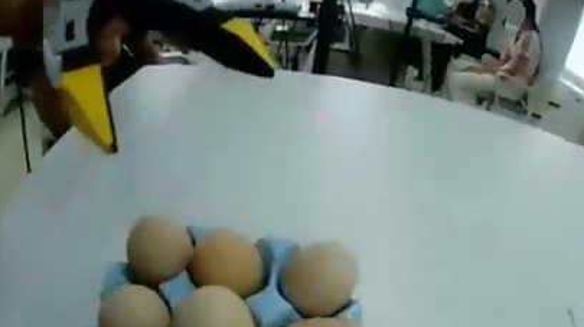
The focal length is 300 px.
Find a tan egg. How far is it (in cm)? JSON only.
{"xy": [317, 277], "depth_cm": 14.9}
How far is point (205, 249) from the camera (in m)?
0.148
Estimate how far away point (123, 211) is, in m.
0.217
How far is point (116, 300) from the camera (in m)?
0.112
